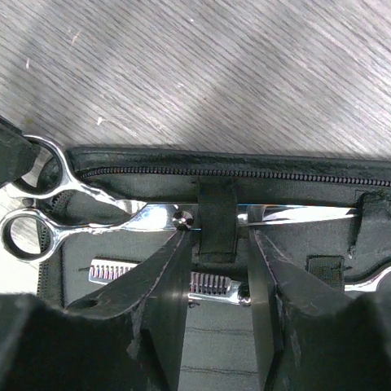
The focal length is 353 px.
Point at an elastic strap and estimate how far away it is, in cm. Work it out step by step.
Location: (218, 215)
Edge pixels: (217, 179), (217, 262)
Apparent span = 262 - 179 = 83 px
True span ≈ 3.5 cm
Depth = focal length · true span / apparent span = 353 · 3.5 / 83 = 14.9 cm
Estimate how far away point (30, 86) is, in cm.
14.1
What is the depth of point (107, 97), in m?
0.141
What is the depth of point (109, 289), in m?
0.083
